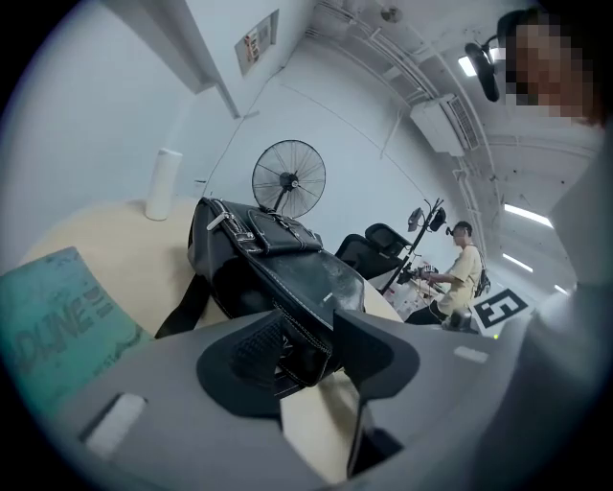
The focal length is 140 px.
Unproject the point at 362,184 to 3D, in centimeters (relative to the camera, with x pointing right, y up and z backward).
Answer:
(73.3, 78.5, -178.6)

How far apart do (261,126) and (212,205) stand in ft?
5.43

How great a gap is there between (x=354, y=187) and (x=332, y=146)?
587mm

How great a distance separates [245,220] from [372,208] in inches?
81.24

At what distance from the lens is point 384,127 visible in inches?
62.53

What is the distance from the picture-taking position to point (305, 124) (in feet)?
4.52

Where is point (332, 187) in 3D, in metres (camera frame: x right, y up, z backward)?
(0.310, 0.686, -1.695)

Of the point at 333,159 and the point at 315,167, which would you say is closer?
the point at 315,167

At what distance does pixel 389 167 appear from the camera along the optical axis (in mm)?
1805

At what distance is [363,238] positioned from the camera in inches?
34.76

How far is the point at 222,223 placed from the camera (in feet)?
0.55

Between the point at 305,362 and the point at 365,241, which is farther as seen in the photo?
the point at 365,241

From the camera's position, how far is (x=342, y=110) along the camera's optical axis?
4.621 ft

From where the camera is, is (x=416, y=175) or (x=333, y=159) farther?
(x=416, y=175)

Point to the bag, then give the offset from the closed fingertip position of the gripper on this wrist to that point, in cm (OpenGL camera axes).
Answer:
(286, 258), offset (-3.9, 3.1, -10.1)

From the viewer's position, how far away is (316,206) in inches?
67.76

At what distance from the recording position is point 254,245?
0.17 metres

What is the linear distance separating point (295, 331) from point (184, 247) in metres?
0.28
